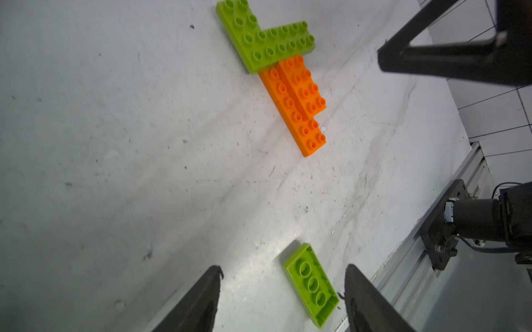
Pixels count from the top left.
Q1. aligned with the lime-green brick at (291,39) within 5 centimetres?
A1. No

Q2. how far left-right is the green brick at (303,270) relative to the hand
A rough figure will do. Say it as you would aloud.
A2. Right three centimetres

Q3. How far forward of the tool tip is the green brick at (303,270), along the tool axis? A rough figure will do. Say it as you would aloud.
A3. Five centimetres

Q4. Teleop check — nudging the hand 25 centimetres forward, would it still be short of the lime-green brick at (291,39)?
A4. No

